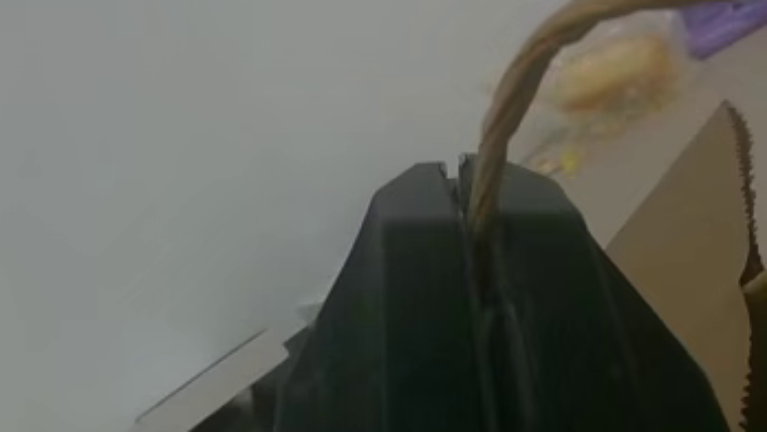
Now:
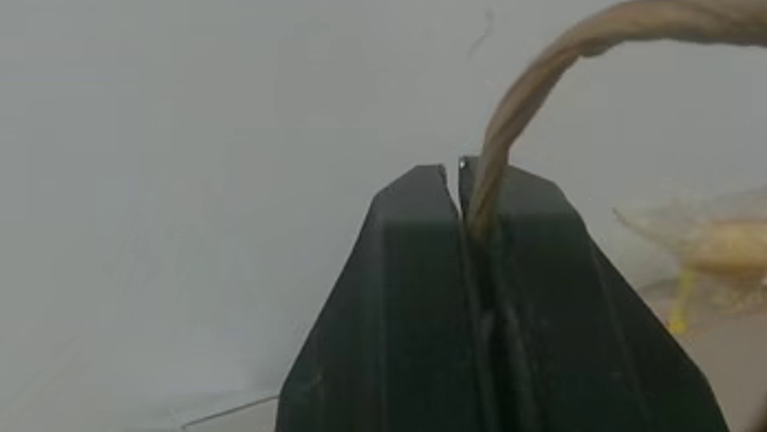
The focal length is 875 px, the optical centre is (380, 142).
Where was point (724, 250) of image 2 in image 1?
[584, 81]
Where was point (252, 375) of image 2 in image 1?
[207, 360]
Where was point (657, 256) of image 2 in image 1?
[534, 111]
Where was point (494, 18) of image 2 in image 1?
out of view
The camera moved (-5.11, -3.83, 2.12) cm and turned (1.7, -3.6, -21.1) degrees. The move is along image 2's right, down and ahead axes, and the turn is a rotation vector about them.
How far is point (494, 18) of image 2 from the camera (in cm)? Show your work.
Match in image 1: out of view, so can't triangulate
Depth by eye ~ 69.4 cm
